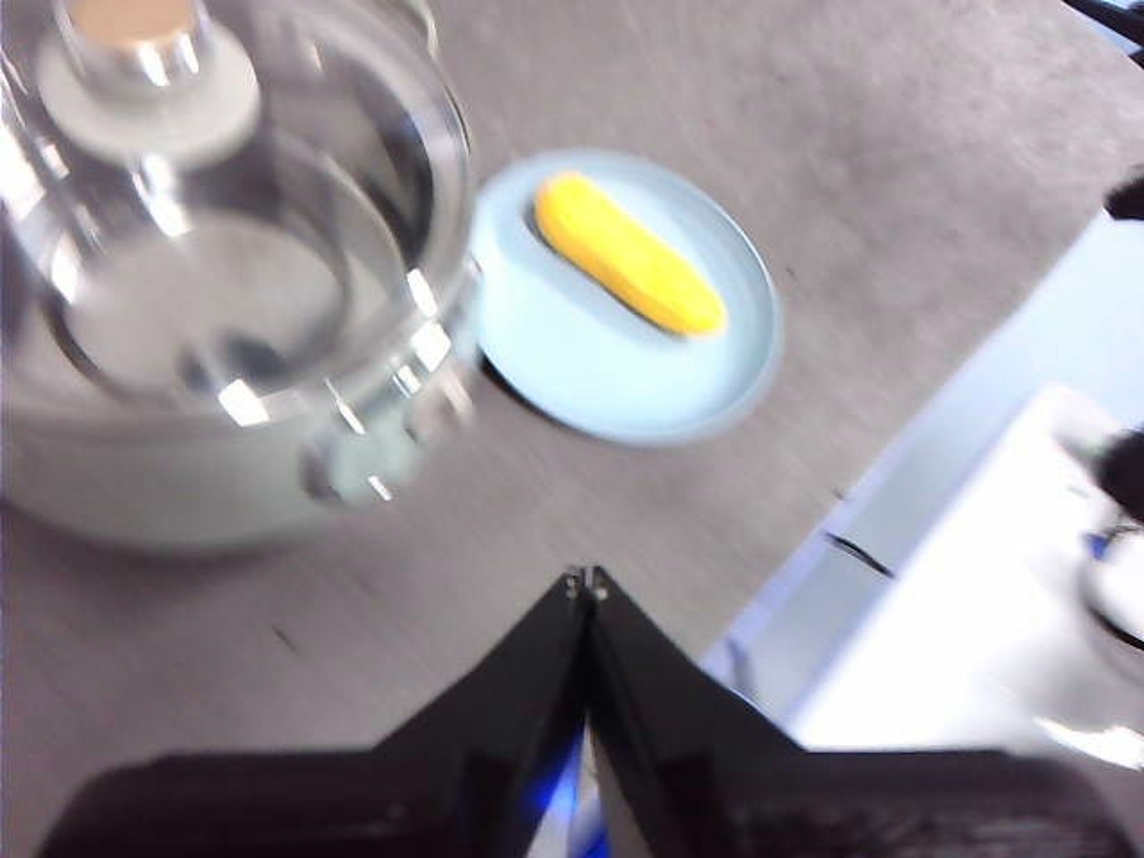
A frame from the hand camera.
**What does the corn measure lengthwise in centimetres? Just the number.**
13.6

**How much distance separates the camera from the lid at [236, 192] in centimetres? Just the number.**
42.0

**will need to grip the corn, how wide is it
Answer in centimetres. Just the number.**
4.3

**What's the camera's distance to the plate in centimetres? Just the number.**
47.9

